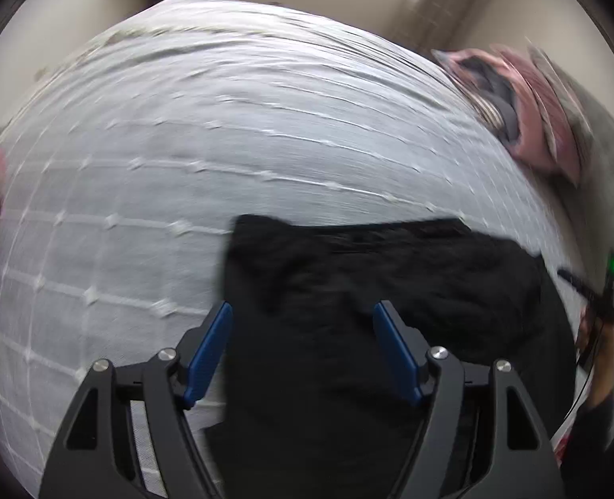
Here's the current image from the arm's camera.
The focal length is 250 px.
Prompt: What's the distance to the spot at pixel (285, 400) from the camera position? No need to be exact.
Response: That's 14 centimetres.

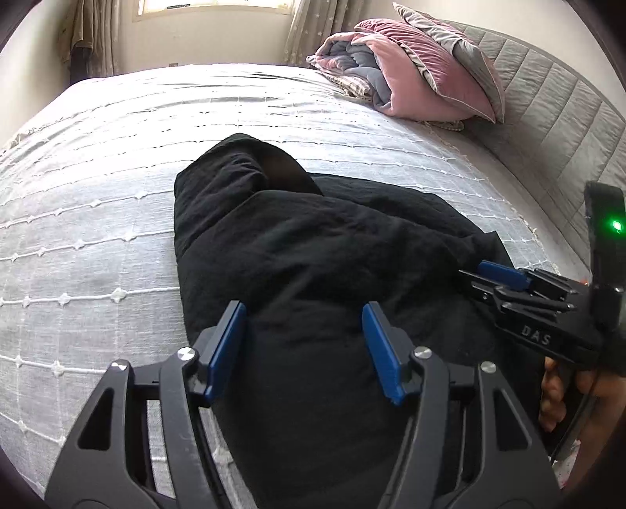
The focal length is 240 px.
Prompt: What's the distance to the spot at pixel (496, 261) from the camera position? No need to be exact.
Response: That's 19 centimetres.

